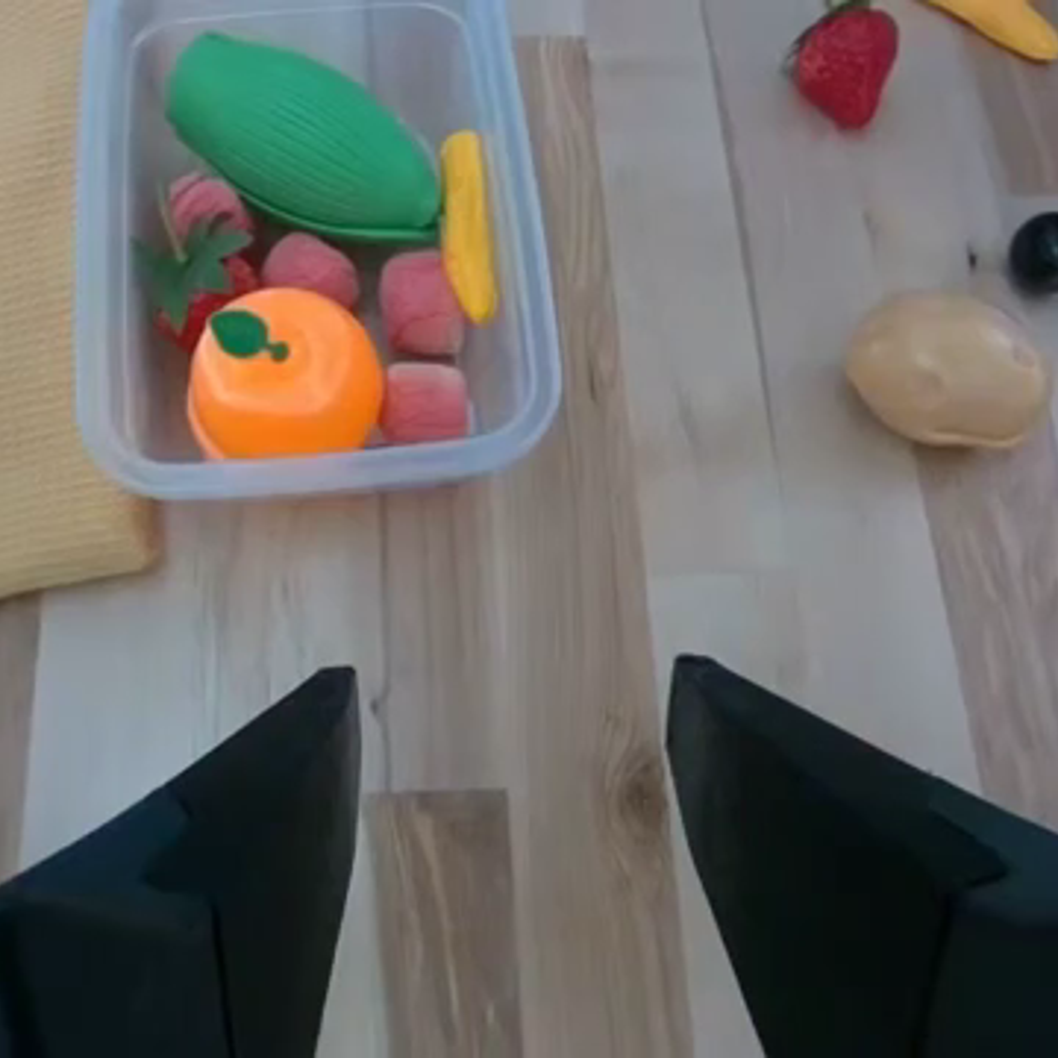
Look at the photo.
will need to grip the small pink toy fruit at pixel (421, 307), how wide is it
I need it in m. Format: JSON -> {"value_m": 0.022}
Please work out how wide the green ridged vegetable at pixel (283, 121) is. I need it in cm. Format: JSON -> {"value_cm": 4.5}
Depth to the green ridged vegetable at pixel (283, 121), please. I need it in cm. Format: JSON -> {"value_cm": 27.6}
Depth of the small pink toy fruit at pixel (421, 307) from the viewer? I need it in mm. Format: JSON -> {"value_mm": 280}
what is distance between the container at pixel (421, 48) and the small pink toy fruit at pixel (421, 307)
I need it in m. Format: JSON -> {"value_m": 0.119}
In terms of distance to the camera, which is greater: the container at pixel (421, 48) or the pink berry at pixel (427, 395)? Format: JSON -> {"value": "container"}
